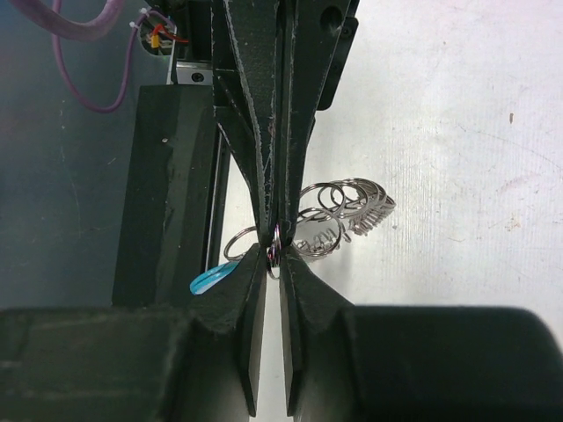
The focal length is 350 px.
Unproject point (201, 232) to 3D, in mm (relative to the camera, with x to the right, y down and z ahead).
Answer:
(-107, 31, 478)

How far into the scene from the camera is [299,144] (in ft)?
0.406

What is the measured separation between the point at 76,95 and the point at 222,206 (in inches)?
12.43

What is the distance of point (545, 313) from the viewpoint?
1.212ft

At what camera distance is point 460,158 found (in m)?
0.409

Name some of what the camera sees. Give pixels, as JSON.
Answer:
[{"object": "keyring", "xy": [339, 219]}]

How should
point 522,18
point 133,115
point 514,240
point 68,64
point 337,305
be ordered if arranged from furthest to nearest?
point 68,64 > point 133,115 > point 522,18 > point 514,240 > point 337,305

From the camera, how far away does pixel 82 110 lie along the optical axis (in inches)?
21.78

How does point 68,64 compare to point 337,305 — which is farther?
point 68,64

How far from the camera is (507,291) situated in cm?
38.1

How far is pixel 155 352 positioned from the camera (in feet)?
0.100

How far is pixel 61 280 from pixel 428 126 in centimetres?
56.7

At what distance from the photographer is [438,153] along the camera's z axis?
1.363 ft

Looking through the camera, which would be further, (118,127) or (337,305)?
(118,127)

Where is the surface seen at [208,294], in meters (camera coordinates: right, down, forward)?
(-0.018, 0.022, 0.090)

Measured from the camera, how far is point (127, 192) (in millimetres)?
511

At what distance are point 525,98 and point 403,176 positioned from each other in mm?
164

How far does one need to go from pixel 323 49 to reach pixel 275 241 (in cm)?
7.1
